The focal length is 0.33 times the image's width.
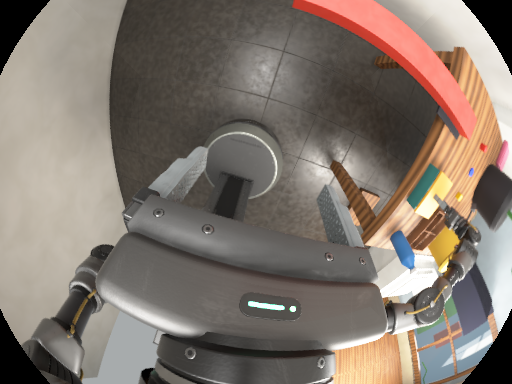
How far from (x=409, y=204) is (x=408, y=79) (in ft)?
3.606

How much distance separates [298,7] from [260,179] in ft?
3.095

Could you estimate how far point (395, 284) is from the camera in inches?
47.76

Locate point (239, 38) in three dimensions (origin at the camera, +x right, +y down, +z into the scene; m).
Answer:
(-0.107, -0.993, 0.776)

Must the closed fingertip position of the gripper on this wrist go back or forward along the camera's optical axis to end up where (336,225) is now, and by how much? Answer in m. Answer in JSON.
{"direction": "back", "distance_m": 0.038}

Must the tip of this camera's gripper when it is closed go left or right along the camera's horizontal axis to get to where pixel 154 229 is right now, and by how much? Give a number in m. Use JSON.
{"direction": "left", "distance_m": 0.045}

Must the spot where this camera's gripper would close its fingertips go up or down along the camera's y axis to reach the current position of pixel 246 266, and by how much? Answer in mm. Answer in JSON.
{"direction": "down", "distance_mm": 40}

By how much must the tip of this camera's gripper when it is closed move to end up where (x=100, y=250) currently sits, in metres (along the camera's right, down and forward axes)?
(-0.418, 0.169, 0.141)

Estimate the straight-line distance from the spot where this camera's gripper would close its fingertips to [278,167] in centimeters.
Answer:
91.3

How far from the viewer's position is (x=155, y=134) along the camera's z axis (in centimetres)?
121.3

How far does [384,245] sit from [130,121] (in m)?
2.045

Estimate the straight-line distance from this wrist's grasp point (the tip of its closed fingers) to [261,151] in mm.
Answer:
855

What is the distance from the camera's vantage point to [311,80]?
905 mm

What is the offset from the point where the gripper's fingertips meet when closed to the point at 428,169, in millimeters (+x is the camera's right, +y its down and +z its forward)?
(621, -67, 234)

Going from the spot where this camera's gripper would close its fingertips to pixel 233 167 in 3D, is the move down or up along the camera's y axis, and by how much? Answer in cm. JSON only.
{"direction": "up", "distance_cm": 13.9}

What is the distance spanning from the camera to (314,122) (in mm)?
1072

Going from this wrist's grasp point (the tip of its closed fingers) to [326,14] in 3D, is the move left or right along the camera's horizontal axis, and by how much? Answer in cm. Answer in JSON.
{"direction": "right", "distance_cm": 14.5}

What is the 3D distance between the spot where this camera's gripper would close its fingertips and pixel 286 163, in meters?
1.168

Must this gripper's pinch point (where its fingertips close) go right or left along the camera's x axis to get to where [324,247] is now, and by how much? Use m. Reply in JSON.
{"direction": "right", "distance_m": 0.021}

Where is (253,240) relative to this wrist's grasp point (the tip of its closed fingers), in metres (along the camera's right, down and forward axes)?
(-0.010, 0.034, -0.090)
